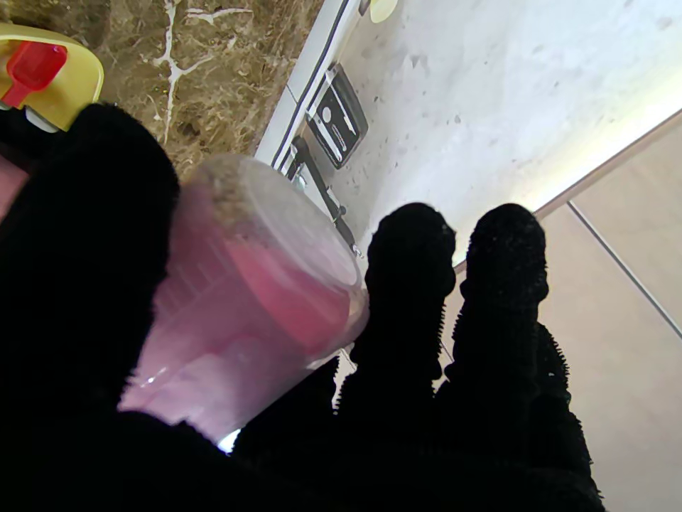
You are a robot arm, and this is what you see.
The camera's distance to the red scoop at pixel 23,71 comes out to 305 mm.
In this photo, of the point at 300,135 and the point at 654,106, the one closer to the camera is the point at 654,106.
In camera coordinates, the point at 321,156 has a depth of 608 mm.
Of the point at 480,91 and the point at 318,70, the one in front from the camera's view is the point at 480,91.
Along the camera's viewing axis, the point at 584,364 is 393 mm out.
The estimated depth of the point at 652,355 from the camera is 345 mm.
